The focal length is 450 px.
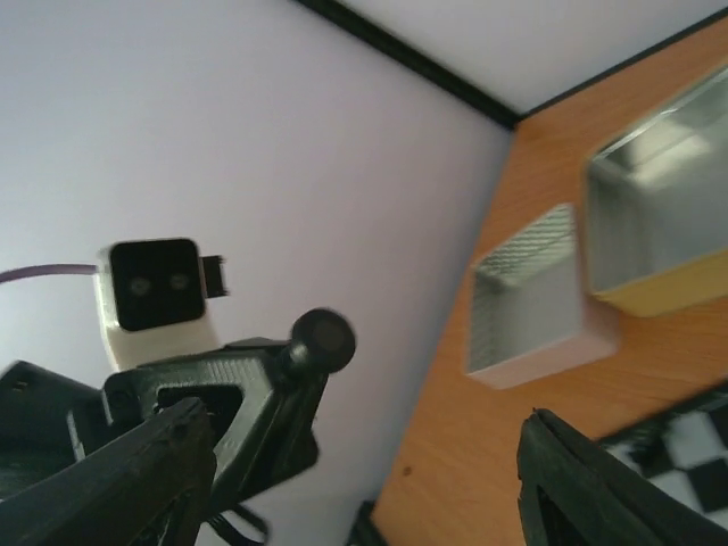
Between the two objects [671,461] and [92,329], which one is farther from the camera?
[92,329]

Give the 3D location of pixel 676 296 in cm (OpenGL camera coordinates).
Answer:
(25.9, -2.1, -36.5)

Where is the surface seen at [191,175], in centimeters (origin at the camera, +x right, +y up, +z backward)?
(-25.8, 14.3, -66.6)

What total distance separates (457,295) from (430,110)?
0.331 meters

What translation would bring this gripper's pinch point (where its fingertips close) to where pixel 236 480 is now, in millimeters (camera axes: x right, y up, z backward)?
(-47, -42, -63)

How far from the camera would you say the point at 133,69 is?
2.119 feet

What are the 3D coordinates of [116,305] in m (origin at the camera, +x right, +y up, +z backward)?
(-0.111, -0.016, -0.199)

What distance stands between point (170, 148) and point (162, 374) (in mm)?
569

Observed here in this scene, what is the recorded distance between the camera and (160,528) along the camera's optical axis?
0.078m

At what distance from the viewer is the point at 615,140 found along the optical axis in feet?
1.511

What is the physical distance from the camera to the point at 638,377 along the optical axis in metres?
0.389

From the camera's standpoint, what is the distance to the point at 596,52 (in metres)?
0.618

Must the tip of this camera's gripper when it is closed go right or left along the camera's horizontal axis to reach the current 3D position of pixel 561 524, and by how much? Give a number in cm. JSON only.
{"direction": "right", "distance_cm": 3.4}

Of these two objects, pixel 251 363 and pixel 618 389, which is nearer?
pixel 251 363

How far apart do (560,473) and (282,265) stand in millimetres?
652

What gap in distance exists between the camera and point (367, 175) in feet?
2.462

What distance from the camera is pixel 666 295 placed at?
0.367 m

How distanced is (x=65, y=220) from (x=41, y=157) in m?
0.091

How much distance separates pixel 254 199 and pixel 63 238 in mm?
269

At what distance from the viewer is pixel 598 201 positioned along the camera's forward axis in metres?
0.469

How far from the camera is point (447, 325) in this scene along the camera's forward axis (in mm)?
718

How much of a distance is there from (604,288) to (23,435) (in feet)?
1.458

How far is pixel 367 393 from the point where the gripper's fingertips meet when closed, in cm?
67.0

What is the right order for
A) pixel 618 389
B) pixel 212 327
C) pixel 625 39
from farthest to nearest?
1. pixel 625 39
2. pixel 618 389
3. pixel 212 327

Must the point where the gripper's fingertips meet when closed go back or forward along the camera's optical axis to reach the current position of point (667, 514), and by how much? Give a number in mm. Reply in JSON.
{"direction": "back", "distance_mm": 41}

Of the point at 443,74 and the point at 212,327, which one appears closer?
the point at 212,327

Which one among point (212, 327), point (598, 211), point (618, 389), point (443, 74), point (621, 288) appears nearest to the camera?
point (212, 327)
